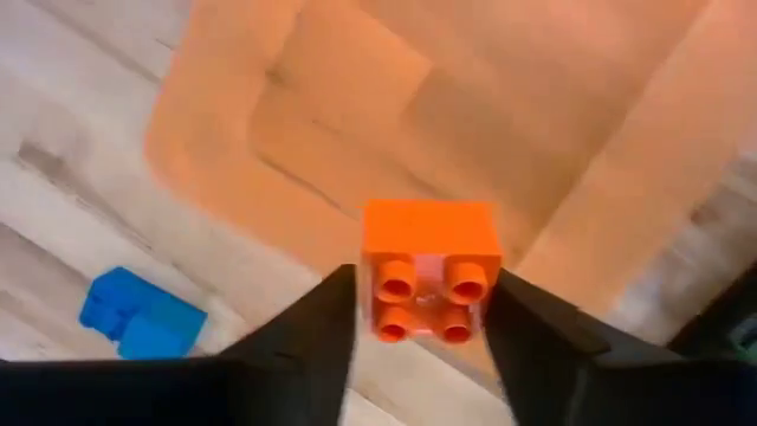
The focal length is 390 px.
Find the true width of the small orange cube. Use inches. I'd estimate 1.2 inches.
